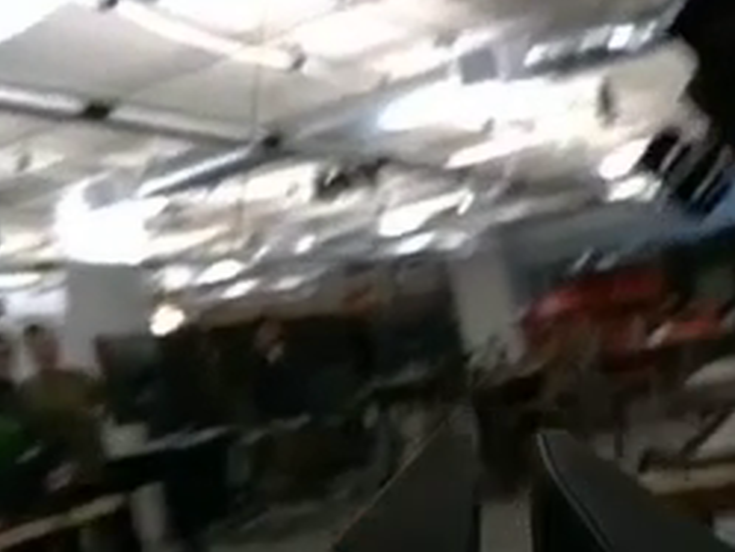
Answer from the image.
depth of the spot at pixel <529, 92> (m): 6.01
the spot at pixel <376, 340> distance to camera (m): 5.89
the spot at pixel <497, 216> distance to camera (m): 6.09
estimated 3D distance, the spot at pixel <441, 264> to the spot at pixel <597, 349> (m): 1.11
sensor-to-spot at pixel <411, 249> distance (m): 6.05
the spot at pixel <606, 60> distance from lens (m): 5.91
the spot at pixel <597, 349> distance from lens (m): 5.72
